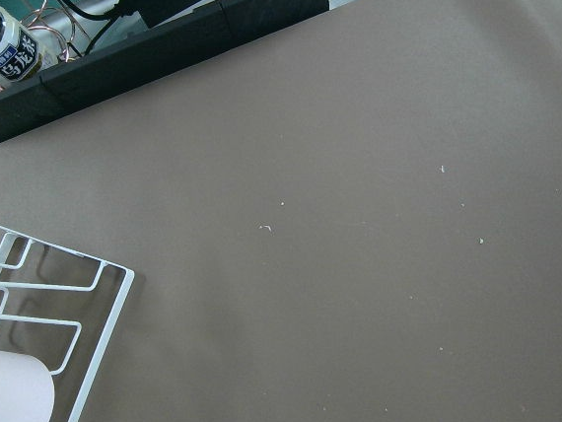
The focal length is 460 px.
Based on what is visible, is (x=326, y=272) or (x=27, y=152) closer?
(x=326, y=272)

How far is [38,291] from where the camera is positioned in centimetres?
42.0

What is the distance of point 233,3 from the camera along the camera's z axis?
1.410ft

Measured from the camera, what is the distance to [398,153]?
41.7cm

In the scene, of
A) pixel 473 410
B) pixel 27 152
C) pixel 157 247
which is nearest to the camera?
pixel 473 410

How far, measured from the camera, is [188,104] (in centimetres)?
45.9

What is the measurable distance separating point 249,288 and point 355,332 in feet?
0.32

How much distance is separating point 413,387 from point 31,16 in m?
0.60

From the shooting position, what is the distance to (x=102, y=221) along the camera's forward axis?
1.420 feet

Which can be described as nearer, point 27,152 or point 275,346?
point 275,346

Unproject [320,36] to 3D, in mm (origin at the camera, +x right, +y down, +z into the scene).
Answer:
(40, -176, 464)

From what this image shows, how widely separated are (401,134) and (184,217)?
21.4 cm

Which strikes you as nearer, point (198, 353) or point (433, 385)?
point (433, 385)

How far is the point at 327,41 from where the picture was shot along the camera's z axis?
46.1 cm

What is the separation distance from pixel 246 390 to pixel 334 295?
10.6 cm

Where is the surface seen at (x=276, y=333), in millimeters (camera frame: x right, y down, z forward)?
(-4, 103, 383)

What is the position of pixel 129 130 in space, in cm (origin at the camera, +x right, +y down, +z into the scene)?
(-15.1, -8.0, 45.9)

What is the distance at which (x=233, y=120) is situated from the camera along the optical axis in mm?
448

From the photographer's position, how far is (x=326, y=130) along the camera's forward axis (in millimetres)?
433

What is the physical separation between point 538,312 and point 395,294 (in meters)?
0.11

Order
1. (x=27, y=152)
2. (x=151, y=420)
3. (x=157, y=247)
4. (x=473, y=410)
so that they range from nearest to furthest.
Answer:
(x=473, y=410)
(x=151, y=420)
(x=157, y=247)
(x=27, y=152)

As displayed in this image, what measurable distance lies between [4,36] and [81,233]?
7.44 inches

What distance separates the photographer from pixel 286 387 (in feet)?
1.21
